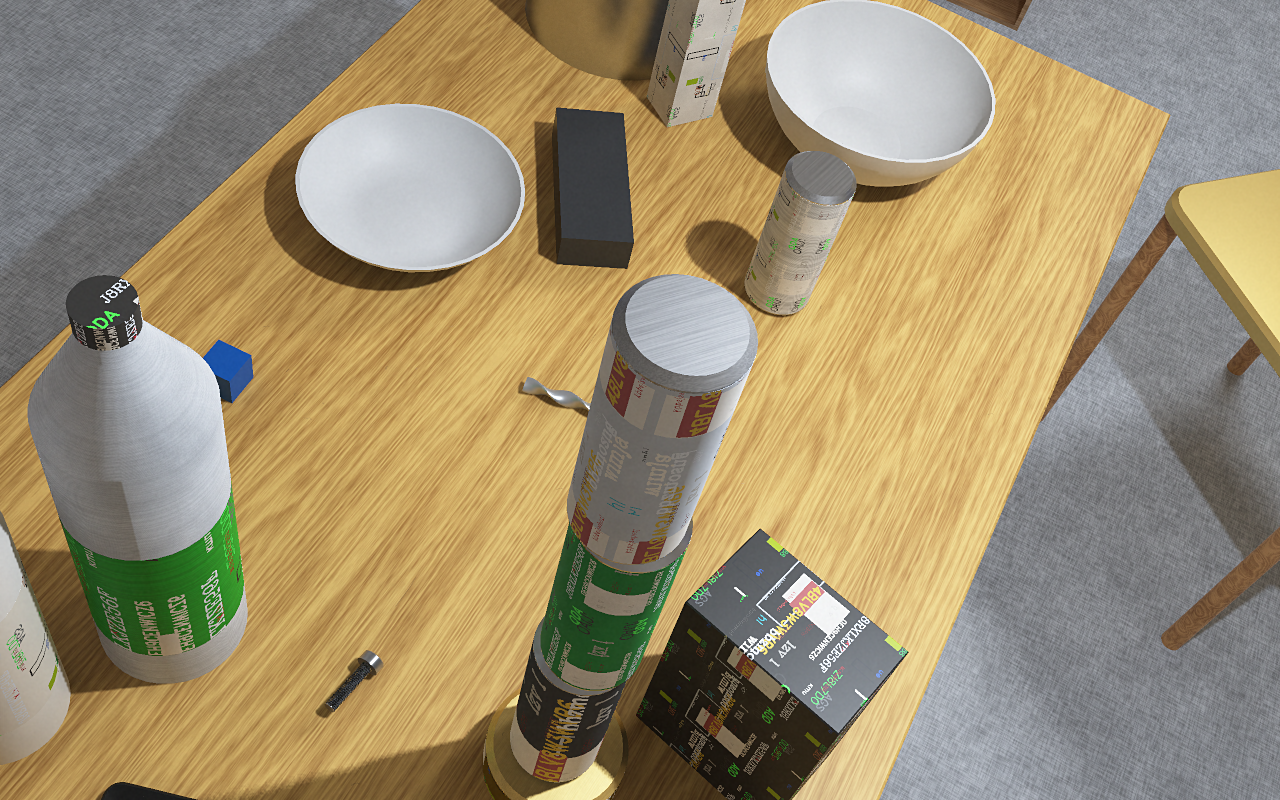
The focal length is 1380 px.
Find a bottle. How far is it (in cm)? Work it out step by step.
Pixel: (142, 486)
Edge pixels: (56, 506), (226, 450)
Apparent size = √((226 - 56)² + (506 - 450)²) = 179 px
Physical size ≈ 8.5 cm
Distance from the camera = focal length · physical size / apparent size = 1380 · 8.5 / 179 = 65.5 cm
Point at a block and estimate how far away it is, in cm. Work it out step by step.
Pixel: (591, 189)
Edge pixels: (554, 189), (629, 186)
Apparent size = √((629 - 554)² + (189 - 186)²) = 75 px
Physical size ≈ 6.0 cm
Distance from the camera = focal length · physical size / apparent size = 1380 · 6.0 / 75 = 110.4 cm
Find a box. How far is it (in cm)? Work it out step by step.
Pixel: (765, 674)
Edge pixels: (681, 611), (838, 742)
Apparent size = √((838 - 681)² + (742 - 611)²) = 204 px
Physical size ≈ 10.7 cm
Distance from the camera = focal length · physical size / apparent size = 1380 · 10.7 / 204 = 72.4 cm
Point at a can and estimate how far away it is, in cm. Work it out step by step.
Pixel: (799, 231)
Edge pixels: (766, 219), (831, 246)
Apparent size = √((831 - 766)² + (246 - 219)²) = 70 px
Physical size ≈ 5.2 cm
Distance from the camera = focal length · physical size / apparent size = 1380 · 5.2 / 70 = 102.5 cm
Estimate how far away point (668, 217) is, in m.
1.120
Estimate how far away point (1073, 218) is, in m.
1.203
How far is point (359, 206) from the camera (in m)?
1.064
